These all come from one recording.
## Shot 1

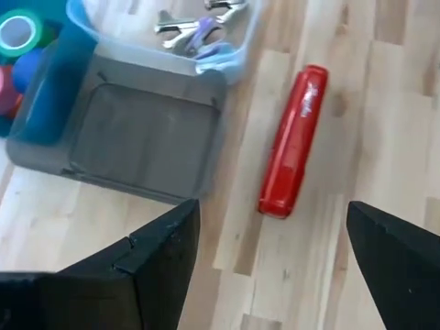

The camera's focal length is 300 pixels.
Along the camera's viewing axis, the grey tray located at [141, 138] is 38 cm out.
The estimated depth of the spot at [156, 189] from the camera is 36 cm.
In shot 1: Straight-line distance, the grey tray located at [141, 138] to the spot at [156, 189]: 7 cm.
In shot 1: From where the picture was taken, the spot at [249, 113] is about 37 cm away.
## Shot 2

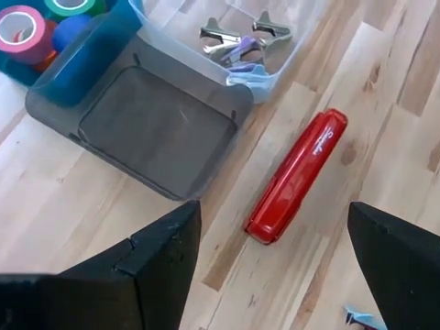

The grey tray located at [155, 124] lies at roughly 38 cm from the camera.
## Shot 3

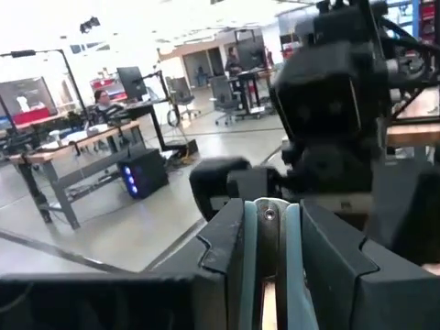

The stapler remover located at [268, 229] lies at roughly 9 cm from the camera.
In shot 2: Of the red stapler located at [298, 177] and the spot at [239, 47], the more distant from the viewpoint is the spot at [239, 47].
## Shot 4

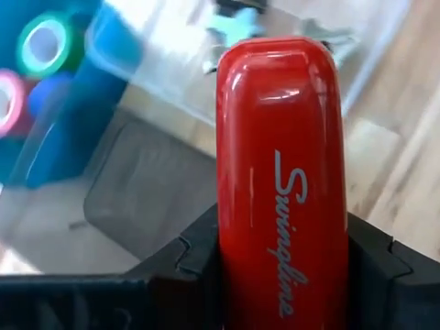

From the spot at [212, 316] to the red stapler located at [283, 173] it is 4 cm.
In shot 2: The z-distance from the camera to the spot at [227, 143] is 37 cm.
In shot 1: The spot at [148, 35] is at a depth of 40 cm.
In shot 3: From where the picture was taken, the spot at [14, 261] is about 254 cm away.
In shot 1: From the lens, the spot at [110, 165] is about 37 cm away.
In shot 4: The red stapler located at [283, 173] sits 6 cm from the camera.
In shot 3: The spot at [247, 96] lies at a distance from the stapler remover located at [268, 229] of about 482 cm.
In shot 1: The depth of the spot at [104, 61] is 36 cm.
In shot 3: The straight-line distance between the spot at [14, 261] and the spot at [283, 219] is 306 cm.
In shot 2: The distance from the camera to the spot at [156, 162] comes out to 37 cm.
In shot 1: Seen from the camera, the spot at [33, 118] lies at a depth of 33 cm.
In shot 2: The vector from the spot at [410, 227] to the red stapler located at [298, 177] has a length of 23 cm.
